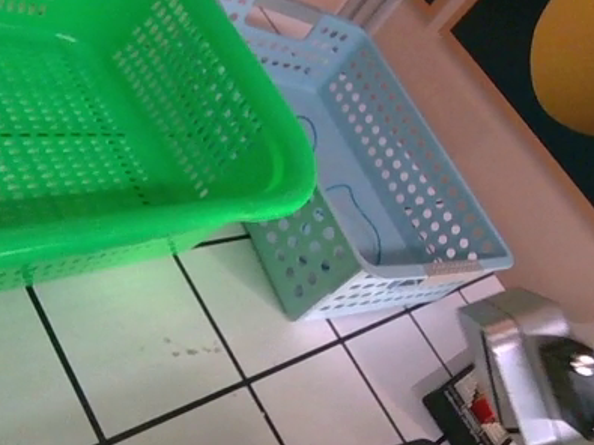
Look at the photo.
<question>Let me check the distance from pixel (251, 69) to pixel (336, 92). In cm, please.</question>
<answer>Roughly 25.4 cm in a straight line.</answer>
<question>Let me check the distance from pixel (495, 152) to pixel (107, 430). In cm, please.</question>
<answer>Roughly 57.6 cm in a straight line.</answer>
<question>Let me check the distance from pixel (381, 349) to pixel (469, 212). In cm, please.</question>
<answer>Roughly 15.8 cm in a straight line.</answer>
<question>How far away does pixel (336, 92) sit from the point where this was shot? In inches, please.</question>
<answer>25.1 in or so.</answer>
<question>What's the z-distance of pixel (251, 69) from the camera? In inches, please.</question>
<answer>Somewhere near 15.6 in.</answer>
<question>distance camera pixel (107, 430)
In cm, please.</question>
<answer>Estimated at 28.9 cm.</answer>
